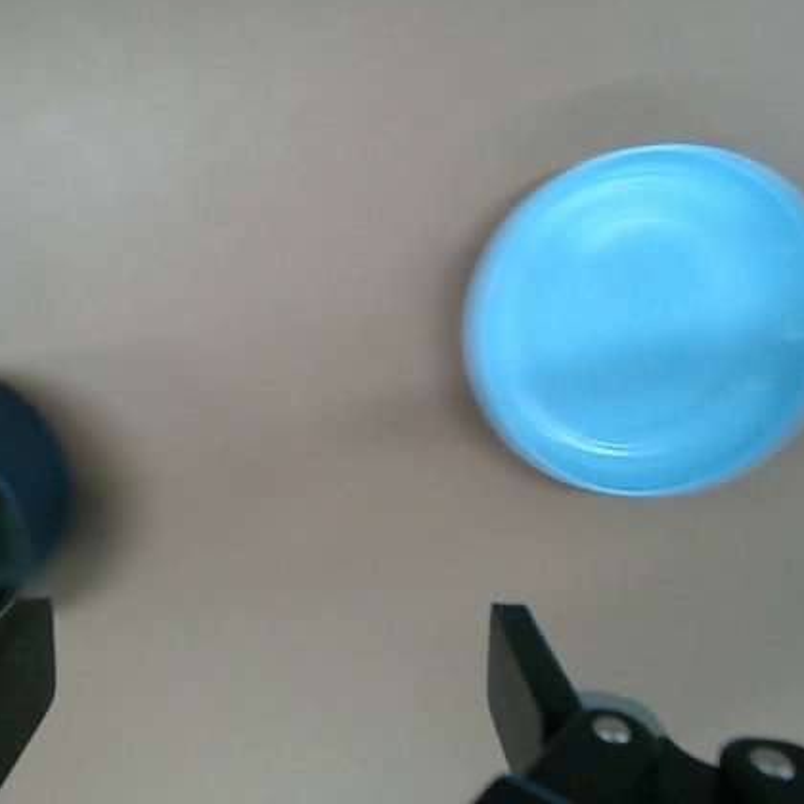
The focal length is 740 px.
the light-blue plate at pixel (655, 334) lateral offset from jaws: Right by 206 mm.
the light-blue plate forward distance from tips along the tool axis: 273 mm.
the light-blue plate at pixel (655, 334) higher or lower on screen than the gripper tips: Higher.
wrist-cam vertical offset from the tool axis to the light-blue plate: Up by 36 mm.
